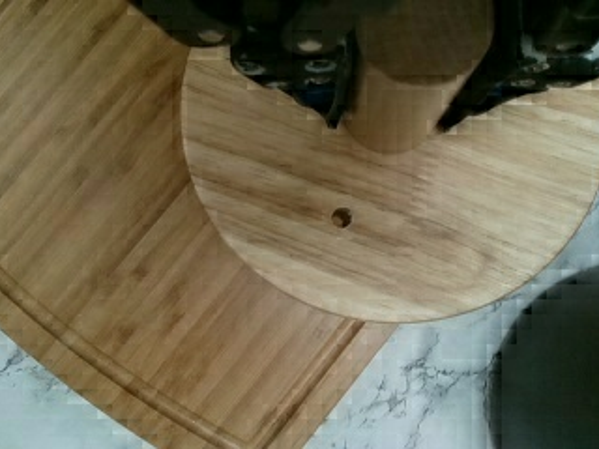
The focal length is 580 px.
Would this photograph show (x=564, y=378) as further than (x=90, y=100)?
No

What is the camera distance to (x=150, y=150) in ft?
1.013

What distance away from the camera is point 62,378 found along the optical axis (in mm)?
302

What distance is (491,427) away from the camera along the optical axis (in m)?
0.325

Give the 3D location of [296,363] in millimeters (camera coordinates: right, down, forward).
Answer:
(-2, 73, 305)

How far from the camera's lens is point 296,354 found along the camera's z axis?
0.305 m

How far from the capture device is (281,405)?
0.304 metres

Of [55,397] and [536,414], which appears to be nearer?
[536,414]

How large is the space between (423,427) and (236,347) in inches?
4.48

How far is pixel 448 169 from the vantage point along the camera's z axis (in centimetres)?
17.8

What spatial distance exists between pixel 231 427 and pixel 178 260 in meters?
0.091

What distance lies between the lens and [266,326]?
0.306m

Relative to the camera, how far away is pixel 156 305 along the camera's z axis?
30.5 centimetres

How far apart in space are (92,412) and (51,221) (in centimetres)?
10.9

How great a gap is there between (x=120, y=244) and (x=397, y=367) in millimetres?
167

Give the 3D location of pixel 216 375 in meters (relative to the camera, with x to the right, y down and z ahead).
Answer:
(-0.044, 0.079, 0.304)

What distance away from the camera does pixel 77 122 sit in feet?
1.011

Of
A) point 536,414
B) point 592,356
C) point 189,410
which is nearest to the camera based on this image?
point 592,356

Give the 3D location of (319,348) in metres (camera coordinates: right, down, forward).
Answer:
(0.010, 0.066, 0.306)

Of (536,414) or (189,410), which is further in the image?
(189,410)

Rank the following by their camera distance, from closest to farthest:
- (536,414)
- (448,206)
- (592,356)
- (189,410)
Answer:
(448,206) → (592,356) → (536,414) → (189,410)

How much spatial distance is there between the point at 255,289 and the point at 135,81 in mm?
130

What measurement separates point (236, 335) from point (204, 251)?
48mm
